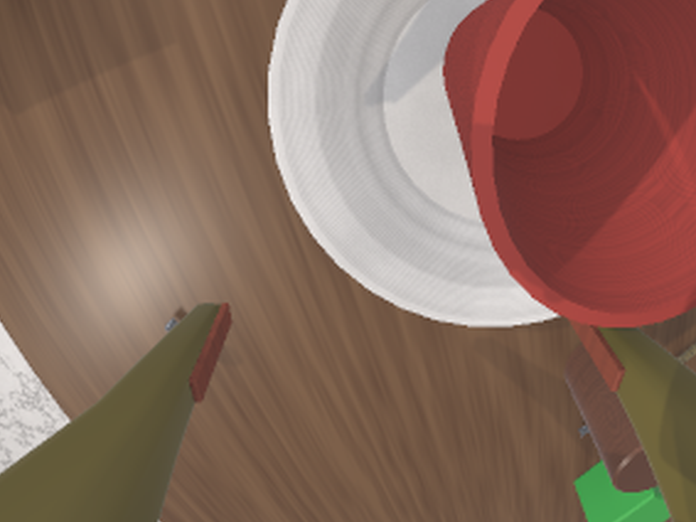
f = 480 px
Before approaching the plate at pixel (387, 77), the arm must first move 0.1 inches to the left and 1.7 inches up.
Relative to my fingers, the block at pixel (618, 508) is on my right.
The cup is located 3.1 inches from the end effector's fingertips.
Pointing the fingers straight at the spot at pixel (549, 185) calls for a shift of 1.5 inches to the right and 0.9 inches up.
